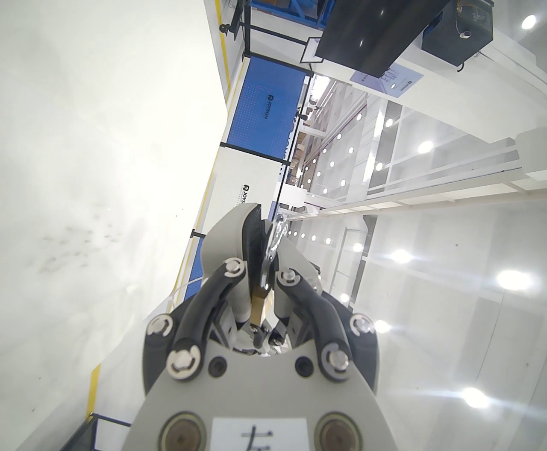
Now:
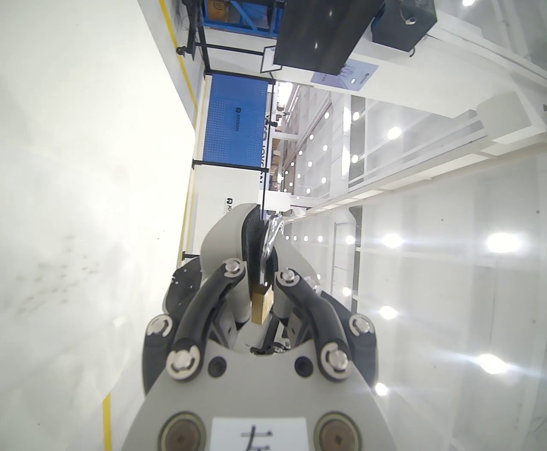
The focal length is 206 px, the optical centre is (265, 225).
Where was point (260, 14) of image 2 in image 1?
[311, 2]
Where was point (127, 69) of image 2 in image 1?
[177, 45]
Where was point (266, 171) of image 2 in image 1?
[287, 163]
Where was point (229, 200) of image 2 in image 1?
[246, 186]
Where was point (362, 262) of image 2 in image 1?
[365, 272]
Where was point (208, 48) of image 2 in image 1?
[252, 30]
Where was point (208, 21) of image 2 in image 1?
[256, 1]
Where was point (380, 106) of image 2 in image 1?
[415, 117]
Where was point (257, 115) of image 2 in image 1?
[288, 106]
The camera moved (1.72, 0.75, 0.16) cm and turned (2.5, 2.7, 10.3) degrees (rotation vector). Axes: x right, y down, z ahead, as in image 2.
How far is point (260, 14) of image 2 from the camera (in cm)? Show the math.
Same point in image 1: (311, 2)
Lens distortion: too large to triangulate
Depth ≈ 209.6 cm
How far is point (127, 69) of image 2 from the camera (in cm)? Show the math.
Same point in image 1: (177, 45)
Lens distortion: too large to triangulate
Depth ≈ 25.9 cm
